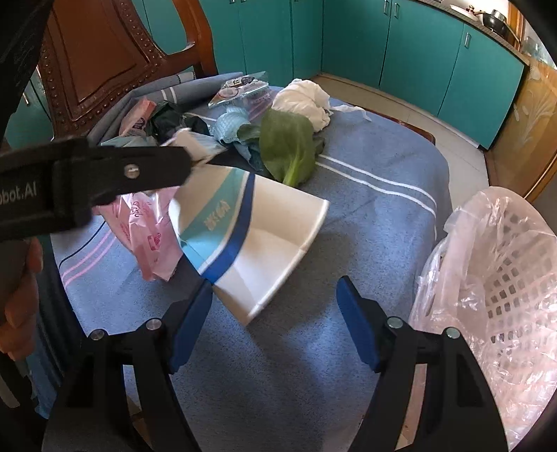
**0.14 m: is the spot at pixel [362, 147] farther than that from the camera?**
yes

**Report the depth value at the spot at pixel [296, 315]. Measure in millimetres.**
Looking through the camera, the spot at pixel [296, 315] is about 128 mm away.

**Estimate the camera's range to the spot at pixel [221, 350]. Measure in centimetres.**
From where the picture was taken, the spot at pixel [221, 350] is about 11.8 cm away.

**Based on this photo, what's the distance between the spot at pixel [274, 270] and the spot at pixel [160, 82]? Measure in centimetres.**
Measured in 3D, the distance from the spot at pixel [274, 270] to the spot at pixel [160, 82] is 32.3 cm.

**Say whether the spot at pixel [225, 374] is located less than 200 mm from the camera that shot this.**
yes

